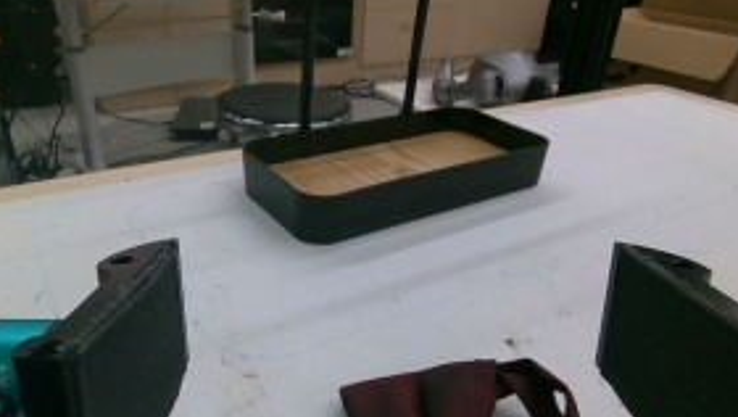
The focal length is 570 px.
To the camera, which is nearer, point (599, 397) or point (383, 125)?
point (599, 397)

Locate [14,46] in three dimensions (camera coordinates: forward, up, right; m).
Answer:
(2.308, 0.665, -1.457)

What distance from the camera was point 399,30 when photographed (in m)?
3.06

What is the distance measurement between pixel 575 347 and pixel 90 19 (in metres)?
2.44

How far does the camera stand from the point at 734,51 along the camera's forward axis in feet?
5.82

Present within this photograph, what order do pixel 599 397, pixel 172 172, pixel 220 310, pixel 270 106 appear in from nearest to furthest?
pixel 599 397, pixel 220 310, pixel 172 172, pixel 270 106

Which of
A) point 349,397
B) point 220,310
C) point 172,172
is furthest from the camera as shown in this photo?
point 172,172

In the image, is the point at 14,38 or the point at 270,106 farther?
the point at 14,38

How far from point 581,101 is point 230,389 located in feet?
1.77

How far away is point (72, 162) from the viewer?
1846mm

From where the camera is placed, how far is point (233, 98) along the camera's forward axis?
1312 millimetres

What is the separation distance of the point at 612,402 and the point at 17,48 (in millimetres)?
2698

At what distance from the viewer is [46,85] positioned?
7.970ft

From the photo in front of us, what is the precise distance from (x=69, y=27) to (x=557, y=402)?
171.4 cm

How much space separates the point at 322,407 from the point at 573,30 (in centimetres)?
145.6

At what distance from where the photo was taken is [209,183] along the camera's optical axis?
38.2 centimetres

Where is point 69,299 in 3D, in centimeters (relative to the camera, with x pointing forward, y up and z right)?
(25.9, -4.3, -14.1)

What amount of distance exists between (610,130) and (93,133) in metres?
1.59

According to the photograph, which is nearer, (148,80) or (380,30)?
(148,80)

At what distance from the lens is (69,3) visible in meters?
1.51

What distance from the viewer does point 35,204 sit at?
339 millimetres

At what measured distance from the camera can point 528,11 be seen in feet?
11.49

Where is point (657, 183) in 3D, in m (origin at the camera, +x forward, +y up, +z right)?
(0.434, 0.018, 0.212)
